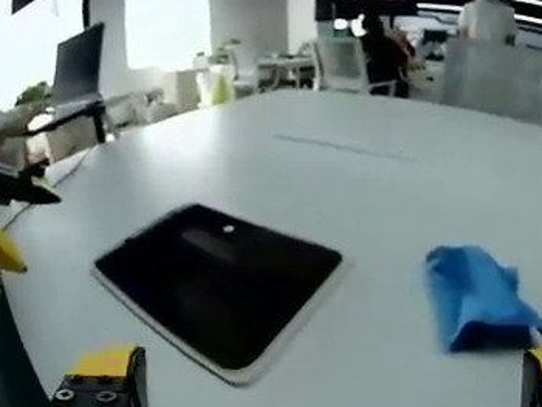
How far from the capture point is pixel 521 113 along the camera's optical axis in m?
0.82

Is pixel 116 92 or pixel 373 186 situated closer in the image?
pixel 373 186

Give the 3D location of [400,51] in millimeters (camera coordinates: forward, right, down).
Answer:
(2307, 1007, -1248)

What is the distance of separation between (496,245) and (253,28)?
22.466 feet

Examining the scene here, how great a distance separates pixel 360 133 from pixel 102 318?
0.60m

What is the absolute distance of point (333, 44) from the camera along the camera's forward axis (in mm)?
2081

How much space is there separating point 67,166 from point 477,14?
8.131 ft

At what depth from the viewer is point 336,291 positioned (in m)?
0.27

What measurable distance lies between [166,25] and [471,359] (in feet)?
19.58

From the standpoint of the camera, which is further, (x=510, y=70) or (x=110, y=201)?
(x=510, y=70)

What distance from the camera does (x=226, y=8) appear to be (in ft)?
18.11

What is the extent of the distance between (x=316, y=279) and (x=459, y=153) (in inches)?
17.51

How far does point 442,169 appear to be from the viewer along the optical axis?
47.8 cm

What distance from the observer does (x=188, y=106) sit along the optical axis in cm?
487.7

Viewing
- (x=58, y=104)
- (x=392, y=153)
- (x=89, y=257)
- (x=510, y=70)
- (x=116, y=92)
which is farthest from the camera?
(x=116, y=92)

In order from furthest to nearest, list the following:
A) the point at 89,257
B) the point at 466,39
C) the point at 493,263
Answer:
the point at 466,39 > the point at 89,257 > the point at 493,263

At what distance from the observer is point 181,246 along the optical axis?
341mm

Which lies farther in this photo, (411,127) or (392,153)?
(411,127)

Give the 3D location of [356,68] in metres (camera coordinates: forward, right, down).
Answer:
(2.080, 0.570, -0.940)

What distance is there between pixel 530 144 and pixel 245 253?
72.0 centimetres

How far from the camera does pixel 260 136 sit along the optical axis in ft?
2.31

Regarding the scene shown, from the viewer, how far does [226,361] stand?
0.21m

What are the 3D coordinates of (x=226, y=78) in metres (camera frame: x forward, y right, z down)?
(4.023, -0.609, -1.616)
